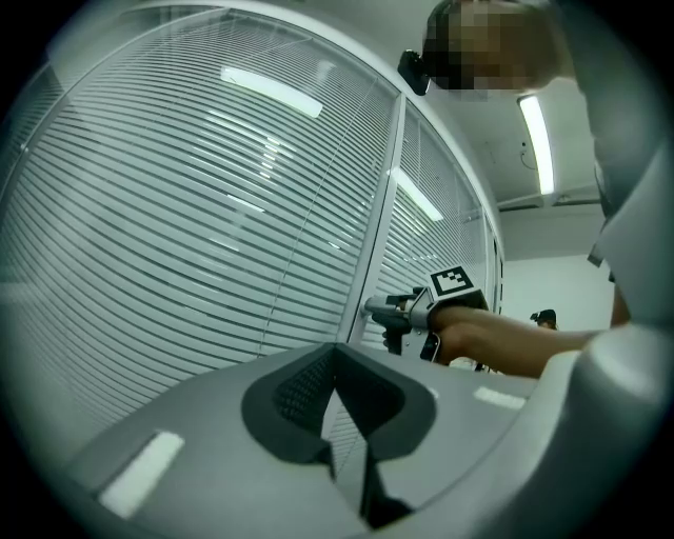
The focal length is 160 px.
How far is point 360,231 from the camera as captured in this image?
375 mm

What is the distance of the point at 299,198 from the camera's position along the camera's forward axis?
0.30 m

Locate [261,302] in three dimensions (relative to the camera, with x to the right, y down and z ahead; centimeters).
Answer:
(-13.0, 5.9, 25.8)

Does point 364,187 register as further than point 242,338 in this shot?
Yes

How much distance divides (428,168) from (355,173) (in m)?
0.46

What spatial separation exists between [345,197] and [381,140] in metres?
0.31

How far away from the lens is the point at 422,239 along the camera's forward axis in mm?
500

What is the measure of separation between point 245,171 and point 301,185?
4.49 inches

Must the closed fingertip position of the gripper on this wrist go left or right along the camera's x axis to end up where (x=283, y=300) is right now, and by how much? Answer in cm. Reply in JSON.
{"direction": "left", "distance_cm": 10.4}

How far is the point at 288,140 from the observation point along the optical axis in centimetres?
28.8

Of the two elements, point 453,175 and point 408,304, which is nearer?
point 408,304

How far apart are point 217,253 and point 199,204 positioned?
9.1 cm

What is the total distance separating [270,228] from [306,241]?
0.07 metres

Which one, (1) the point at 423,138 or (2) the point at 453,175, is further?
(2) the point at 453,175

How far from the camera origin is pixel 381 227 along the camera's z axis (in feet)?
1.23

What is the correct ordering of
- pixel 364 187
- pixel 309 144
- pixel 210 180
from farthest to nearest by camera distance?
pixel 364 187 > pixel 309 144 > pixel 210 180

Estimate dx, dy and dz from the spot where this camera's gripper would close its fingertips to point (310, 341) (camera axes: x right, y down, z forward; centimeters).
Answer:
(-6.0, 9.1, 18.7)

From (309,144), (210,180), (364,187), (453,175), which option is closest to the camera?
(210,180)

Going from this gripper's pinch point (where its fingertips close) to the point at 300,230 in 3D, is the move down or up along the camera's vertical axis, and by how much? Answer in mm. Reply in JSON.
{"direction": "up", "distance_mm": 130}

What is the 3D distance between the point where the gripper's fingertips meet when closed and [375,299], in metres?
0.19

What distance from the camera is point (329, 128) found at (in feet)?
1.12

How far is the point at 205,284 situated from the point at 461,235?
1017 mm

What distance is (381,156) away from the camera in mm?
434

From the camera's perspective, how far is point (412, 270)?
1.511 ft

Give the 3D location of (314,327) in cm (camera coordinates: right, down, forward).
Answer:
(-4.4, 11.8, 30.5)

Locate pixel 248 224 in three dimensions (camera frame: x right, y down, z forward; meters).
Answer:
(-0.155, -0.078, 0.253)

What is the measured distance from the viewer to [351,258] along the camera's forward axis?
35.8cm
